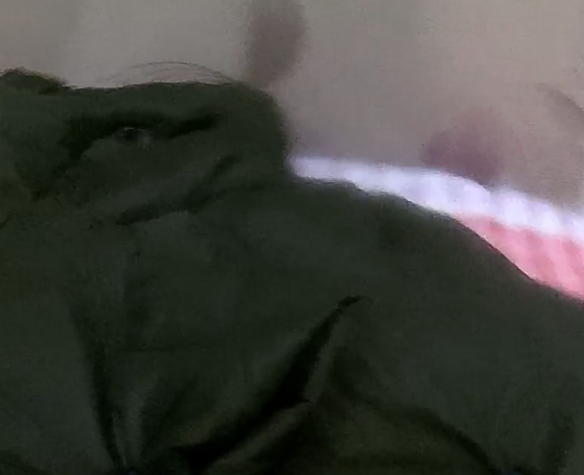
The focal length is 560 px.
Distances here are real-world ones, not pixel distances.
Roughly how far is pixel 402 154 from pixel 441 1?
0.360 feet

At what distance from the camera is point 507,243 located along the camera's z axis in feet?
1.04

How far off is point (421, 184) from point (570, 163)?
0.354ft

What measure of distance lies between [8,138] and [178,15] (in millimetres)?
147

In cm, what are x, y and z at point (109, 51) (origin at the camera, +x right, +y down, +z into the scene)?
(-13.8, -14.5, 39.4)

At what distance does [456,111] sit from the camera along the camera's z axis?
354 millimetres

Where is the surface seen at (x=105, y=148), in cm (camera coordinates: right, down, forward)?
(-10.5, -5.3, 30.3)

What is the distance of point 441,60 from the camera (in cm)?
33.9

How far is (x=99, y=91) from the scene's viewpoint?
0.35 meters

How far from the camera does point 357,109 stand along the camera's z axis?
0.37 metres

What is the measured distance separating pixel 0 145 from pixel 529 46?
32.5 cm

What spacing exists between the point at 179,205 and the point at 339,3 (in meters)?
0.18

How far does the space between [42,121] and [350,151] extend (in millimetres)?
204

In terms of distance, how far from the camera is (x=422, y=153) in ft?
1.23

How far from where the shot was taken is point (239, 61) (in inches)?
14.90

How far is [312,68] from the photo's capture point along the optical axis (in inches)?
14.27

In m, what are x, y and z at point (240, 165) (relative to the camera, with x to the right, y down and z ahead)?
(-0.026, -0.036, 0.277)

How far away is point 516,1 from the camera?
309mm
